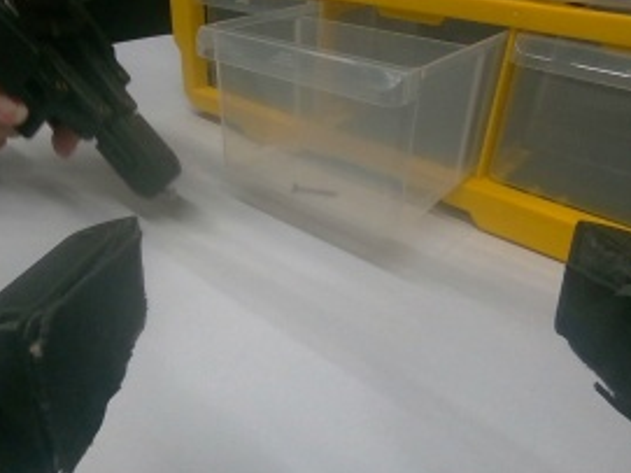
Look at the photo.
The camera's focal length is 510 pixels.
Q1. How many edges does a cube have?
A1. Twelve edges

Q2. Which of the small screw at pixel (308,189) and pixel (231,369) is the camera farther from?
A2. The small screw at pixel (308,189) sits farther back.

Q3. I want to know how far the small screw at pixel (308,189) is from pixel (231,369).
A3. roughly 10.0 cm

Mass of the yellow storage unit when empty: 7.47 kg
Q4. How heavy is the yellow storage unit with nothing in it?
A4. It has a mass of 7.47 kg when empty.

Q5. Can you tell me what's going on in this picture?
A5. A robot's gripper faces a yellow-framed storage unit with a clear bin pulled out on a white surface, while a hand holds a dark device at the left.

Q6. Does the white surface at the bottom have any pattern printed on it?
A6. No, it looks plain, with only soft shadows across it.

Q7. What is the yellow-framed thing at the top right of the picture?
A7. A drawer cabinet

